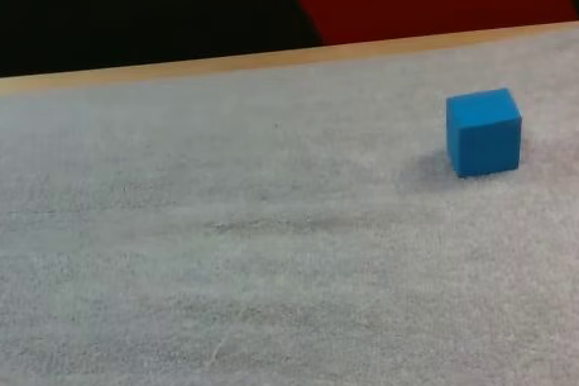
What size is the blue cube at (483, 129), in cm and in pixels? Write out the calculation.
True size ≈ 5.3 cm
Endpoints: (478, 93), (490, 173)
Apparent size = √((490 − 478)² + (173 − 93)²) = 81 px
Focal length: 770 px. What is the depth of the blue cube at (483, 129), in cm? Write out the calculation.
Depth = focal length × true size / apparent size = 770 × 5.3 / 81 = 50.4 cm
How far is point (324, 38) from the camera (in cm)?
98.7
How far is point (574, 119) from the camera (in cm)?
53.8
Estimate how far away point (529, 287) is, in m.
0.43
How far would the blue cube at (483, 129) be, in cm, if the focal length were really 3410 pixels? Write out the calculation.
Depth = focal length × true size / apparent size = 3410 × 5.3 / 81 = 223.1 cm
